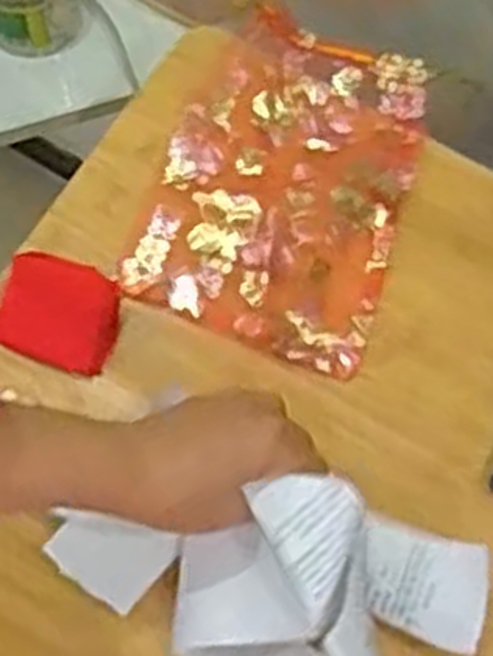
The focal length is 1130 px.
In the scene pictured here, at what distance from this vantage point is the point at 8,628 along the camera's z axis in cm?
60.0

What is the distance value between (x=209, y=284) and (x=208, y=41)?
0.166 meters

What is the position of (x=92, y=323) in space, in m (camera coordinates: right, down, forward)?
(-0.089, -0.004, 0.661)

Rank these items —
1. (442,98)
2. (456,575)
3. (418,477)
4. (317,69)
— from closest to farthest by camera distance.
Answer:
(456,575), (418,477), (317,69), (442,98)

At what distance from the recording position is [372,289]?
26.85 inches

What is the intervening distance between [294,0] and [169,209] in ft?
0.858

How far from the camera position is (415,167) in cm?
70.8

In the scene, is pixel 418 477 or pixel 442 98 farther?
pixel 442 98

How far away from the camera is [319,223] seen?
68.2 centimetres

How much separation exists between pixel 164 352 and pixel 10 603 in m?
0.157

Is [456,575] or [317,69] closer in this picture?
[456,575]

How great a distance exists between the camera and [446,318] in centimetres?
68.6

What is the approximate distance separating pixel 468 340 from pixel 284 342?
11.3cm

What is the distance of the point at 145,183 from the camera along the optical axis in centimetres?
69.7

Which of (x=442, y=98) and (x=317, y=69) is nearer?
(x=317, y=69)

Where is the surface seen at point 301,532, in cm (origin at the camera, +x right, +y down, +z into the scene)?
(2.6, 9.4, 54.2)

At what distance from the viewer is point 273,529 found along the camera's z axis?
54.7 centimetres

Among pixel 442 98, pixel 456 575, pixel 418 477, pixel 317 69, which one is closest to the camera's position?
pixel 456 575

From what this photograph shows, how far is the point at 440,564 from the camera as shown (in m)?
0.571

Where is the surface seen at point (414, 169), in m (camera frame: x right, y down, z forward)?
(0.107, -0.101, 0.707)

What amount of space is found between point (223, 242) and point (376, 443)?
14.9 centimetres

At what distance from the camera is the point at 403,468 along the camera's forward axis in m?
0.654

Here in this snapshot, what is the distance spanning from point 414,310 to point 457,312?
0.090 feet
